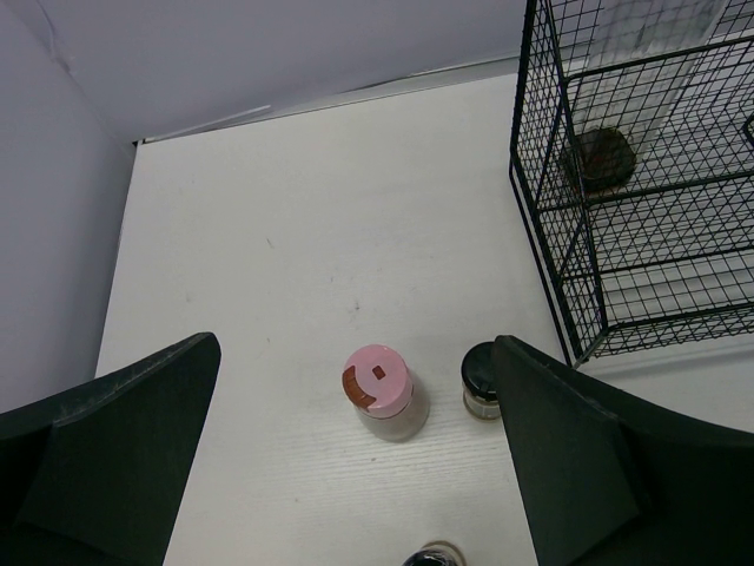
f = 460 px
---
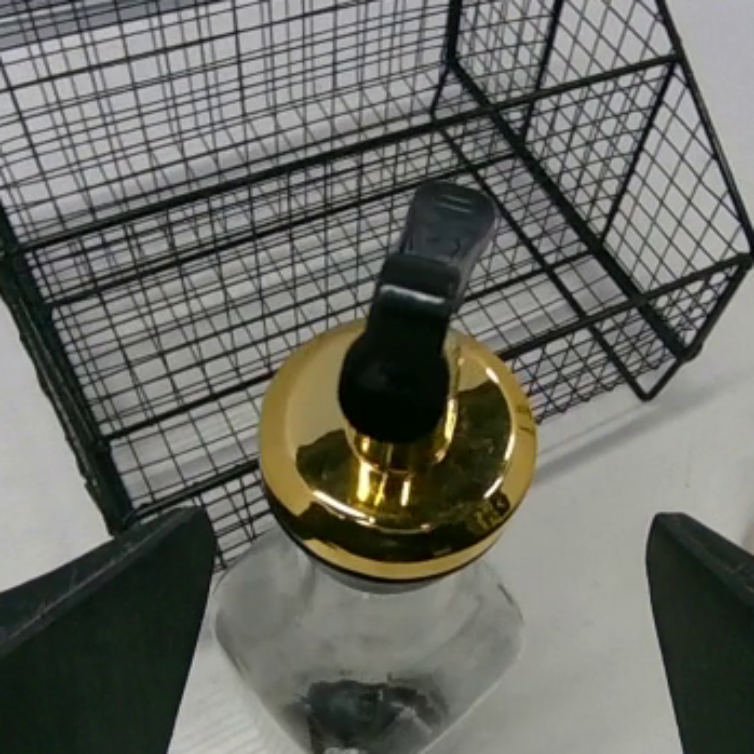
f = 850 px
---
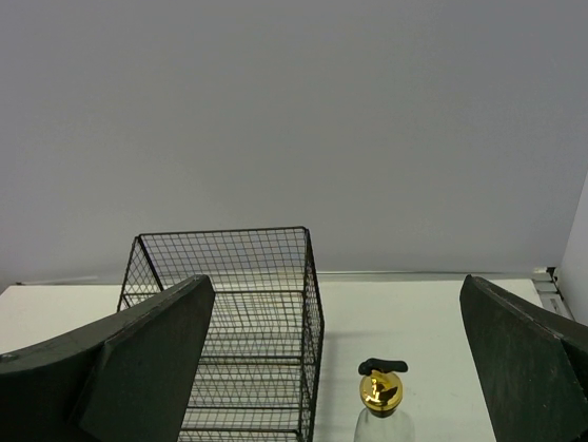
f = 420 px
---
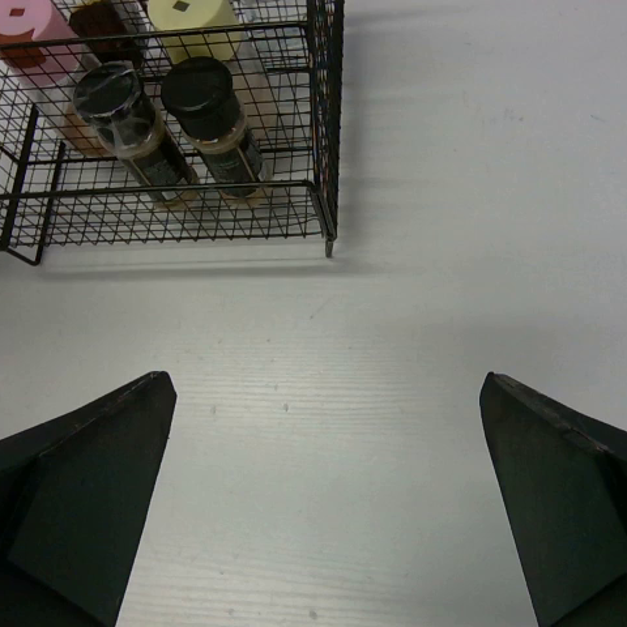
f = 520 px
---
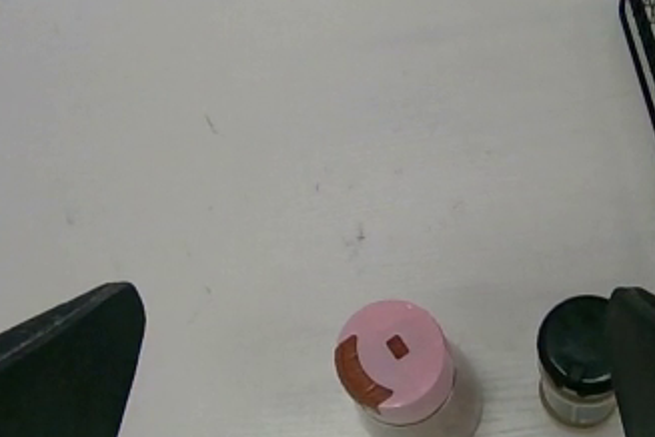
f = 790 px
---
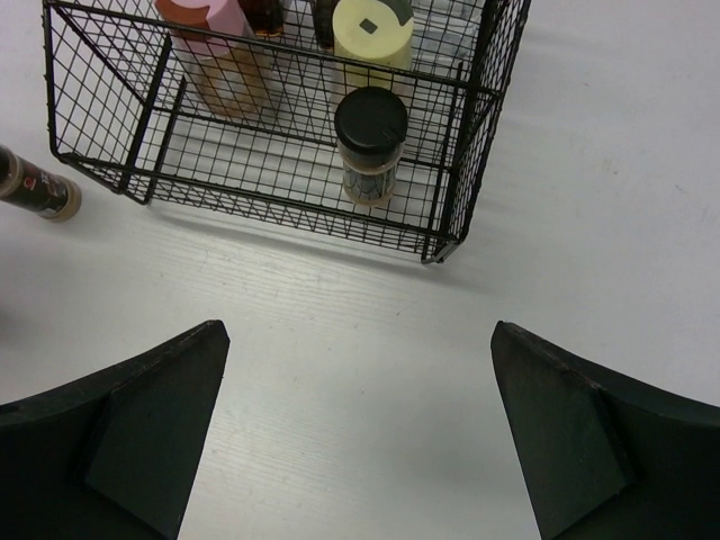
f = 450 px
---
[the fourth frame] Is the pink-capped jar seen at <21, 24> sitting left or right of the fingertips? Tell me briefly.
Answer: Looks like left.
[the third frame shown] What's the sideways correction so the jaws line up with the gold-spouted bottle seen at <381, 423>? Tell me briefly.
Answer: Should be 4 cm right.
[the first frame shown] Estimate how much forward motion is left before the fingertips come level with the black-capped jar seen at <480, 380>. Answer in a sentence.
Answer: The black-capped jar seen at <480, 380> is 7 cm ahead.
